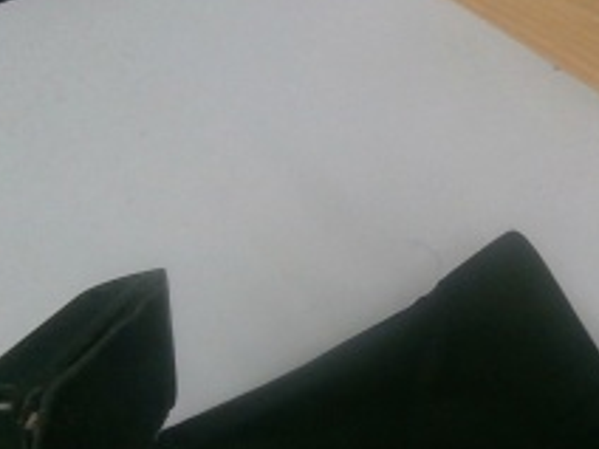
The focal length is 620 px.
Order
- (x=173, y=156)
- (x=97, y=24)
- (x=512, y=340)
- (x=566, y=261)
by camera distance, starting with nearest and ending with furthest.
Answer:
(x=512, y=340) < (x=566, y=261) < (x=173, y=156) < (x=97, y=24)

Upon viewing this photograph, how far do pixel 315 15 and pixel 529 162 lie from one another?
128 mm

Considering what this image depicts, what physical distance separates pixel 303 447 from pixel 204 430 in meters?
0.03

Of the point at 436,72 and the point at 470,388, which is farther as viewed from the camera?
the point at 436,72

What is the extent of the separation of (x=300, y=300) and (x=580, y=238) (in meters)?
0.10

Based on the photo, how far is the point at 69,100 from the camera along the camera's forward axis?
0.873ft

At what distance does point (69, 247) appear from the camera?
21.6 cm

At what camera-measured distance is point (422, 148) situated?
0.23 metres

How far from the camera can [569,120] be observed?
23.6 cm

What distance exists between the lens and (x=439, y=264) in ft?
0.65

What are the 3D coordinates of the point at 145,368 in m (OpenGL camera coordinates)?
(-0.020, -0.019, -0.082)

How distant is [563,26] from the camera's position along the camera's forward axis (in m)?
0.31

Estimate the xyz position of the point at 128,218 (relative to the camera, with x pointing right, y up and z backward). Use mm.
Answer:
(-58, 2, -222)

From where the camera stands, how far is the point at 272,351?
183mm

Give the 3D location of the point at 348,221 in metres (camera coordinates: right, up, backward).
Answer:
(0.017, 0.001, -0.213)

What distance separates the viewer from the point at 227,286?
19.9 centimetres

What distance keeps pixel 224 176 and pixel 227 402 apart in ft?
0.31

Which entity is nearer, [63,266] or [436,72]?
[63,266]

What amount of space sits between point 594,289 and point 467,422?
7.3cm

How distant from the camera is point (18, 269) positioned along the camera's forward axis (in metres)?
0.21

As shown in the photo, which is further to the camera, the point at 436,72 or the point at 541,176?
the point at 436,72

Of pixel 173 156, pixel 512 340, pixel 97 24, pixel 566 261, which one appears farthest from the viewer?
pixel 97 24

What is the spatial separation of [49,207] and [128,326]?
6.46 inches
